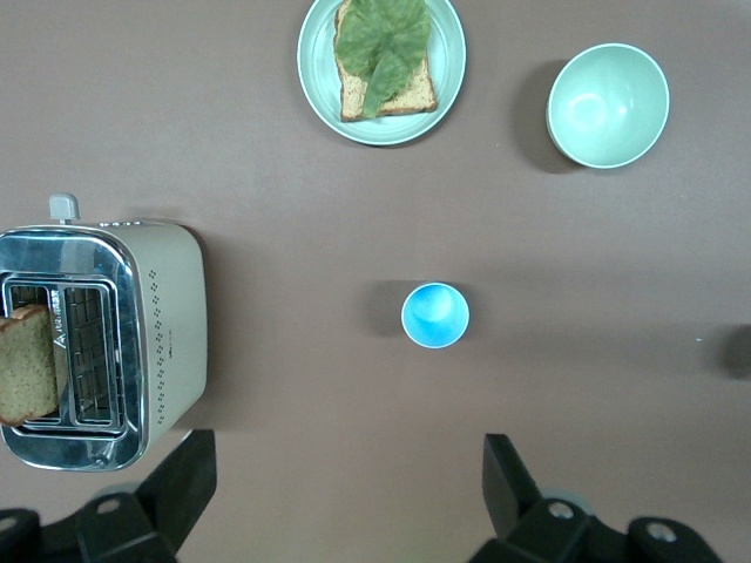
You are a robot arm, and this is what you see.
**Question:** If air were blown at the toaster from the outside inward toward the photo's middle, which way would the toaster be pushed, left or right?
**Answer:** Right.

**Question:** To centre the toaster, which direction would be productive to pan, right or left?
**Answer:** Left.

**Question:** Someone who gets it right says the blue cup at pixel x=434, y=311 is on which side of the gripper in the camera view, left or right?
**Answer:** Right.

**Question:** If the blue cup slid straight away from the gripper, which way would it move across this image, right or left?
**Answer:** Right.

